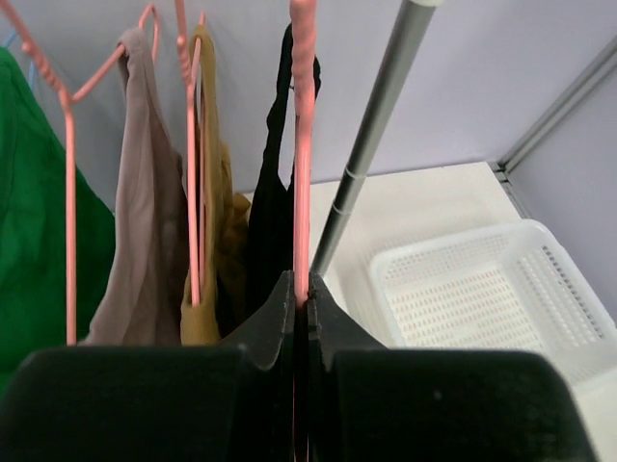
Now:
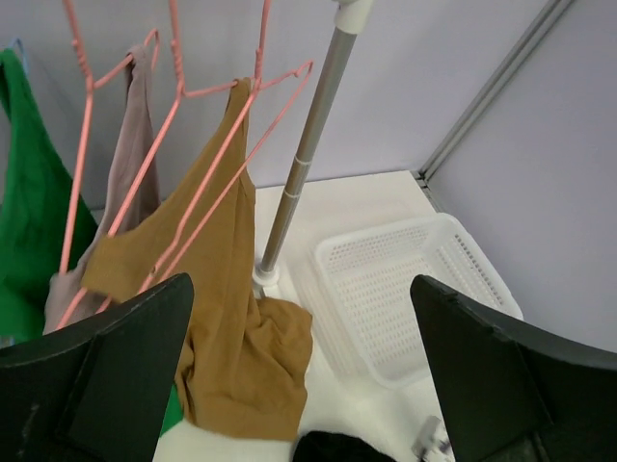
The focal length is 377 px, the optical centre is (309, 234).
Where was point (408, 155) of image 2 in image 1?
[486, 145]
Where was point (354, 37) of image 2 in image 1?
[431, 10]
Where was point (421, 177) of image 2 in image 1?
[501, 169]
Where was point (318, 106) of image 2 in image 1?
[377, 106]
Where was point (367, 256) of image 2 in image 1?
[432, 268]
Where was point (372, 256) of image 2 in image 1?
[438, 268]
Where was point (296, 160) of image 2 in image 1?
[347, 173]
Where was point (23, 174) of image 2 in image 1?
[10, 202]
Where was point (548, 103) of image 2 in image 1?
out of view
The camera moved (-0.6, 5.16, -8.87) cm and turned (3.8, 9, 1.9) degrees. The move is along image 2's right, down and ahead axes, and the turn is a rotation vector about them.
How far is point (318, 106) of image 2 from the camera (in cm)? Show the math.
Match in image 1: (377, 106)
Lens distortion: small
Without the rotation = (377, 106) rotated by (-3.8, -9, -1.9) degrees = (313, 134)
Shift in y = 134 - 106 = 28 px
Pixels from centre = 134 - 234 = -100 px
Depth = (focal length * move down - pixels from centre * move ahead) / shift = (377 * 5.16 - (-100) * (-8.87)) / 28 = (1945.32 - 887) / 28 = 1058.32 / 28 = 37.8 cm
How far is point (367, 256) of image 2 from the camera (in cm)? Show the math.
Match in image 1: (432, 268)
Lens distortion: small
Without the rotation = (432, 268) rotated by (-3.8, -9, -1.9) degrees = (371, 289)
Shift in y = 289 - 256 = 33 px
Pixels from centre = 289 - 234 = 55 px
Depth = (focal length * move down - pixels from centre * move ahead) / shift = (377 * 5.16 - 55 * (-8.87)) / 33 = (1945.32 - (-487.85)) / 33 = 2433.17 / 33 = 73.7 cm
